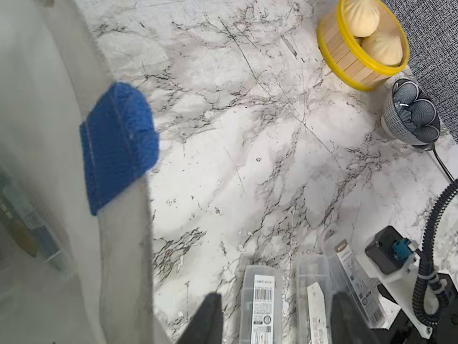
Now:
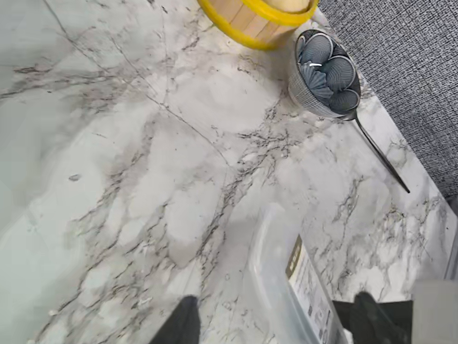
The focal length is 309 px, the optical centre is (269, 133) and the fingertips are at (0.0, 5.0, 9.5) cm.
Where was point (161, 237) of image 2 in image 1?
[302, 206]
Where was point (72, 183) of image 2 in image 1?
[257, 162]
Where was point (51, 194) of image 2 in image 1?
[247, 166]
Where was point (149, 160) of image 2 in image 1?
[295, 156]
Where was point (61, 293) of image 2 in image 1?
[253, 224]
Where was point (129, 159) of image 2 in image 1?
[285, 154]
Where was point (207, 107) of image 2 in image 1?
[328, 127]
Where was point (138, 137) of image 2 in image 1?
[289, 141]
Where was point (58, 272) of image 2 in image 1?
[252, 211]
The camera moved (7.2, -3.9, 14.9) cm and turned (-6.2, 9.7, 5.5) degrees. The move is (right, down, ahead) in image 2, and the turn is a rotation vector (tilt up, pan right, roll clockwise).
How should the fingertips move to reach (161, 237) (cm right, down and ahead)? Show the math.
Same point in image 1: (302, 206)
Lens distortion: small
Corrected for the turn = (302, 206) rotated by (6.2, -9.7, -5.5) degrees = (255, 170)
Disparity in x = 255 - 161 = 94 px
Pixels from centre = 255 - 269 = -14 px
Depth = (focal length · move right - pixels from centre · move ahead) / disparity = (309 · 7.2 - (-14) · 14.9) / 94 = (2224.8 - (-208.6)) / 94 = 2433.4 / 94 = 25.9 cm
Right of the camera ≈ -9.1 cm
Down from the camera ≈ 8.2 cm
From the fingertips = (right, down, depth) - fingertips = (-9.1, 8.2, 25.9) - (0.0, 5.0, 9.5) = (-9.1, 3.2, 16.4) cm
Between the fingers? no
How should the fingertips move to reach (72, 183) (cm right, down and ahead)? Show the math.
Same point in image 1: (257, 162)
Lens distortion: small
Corrected for the turn = (257, 162) rotated by (6.2, -9.7, -5.5) degrees = (205, 132)
Disparity in x = 205 - 72 = 133 px
Pixels from centre = 205 - 269 = -64 px
Depth = (focal length · move right - pixels from centre · move ahead) / disparity = (309 · 7.2 - (-64) · 14.9) / 133 = (2224.8 - (-953.6)) / 133 = 3178.4 / 133 = 23.9 cm
Right of the camera ≈ -15.4 cm
Down from the camera ≈ 3.7 cm
From the fingertips = (right, down, depth) - fingertips = (-15.4, 3.7, 23.9) - (0.0, 5.0, 9.5) = (-15.4, -1.3, 14.4) cm
Between the fingers? no
